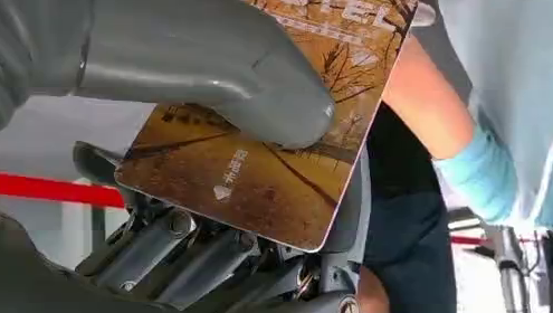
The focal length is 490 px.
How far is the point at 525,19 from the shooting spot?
0.617 metres

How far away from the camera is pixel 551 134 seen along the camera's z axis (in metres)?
0.581

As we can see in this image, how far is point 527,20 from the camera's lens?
614 millimetres

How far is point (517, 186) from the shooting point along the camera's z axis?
0.621m

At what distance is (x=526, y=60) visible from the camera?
2.009ft

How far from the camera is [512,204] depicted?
2.053 ft
